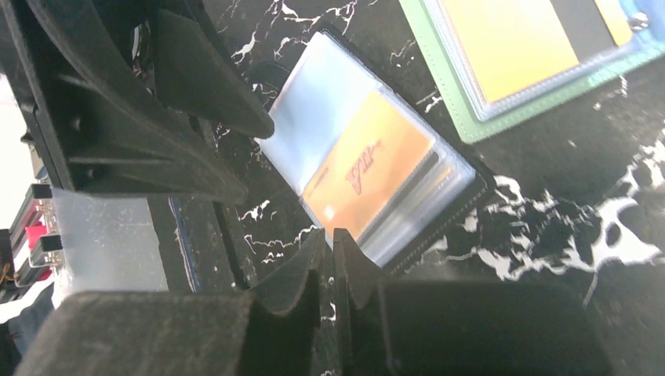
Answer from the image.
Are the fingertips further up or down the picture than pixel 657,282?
The fingertips are further up in the picture.
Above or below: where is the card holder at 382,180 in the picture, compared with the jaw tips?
In the picture, the card holder at 382,180 is above the jaw tips.
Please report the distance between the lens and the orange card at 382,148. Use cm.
It's 19.1 cm away.
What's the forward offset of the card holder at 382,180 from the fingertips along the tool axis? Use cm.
About 4.5 cm, forward only.
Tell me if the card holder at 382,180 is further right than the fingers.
yep
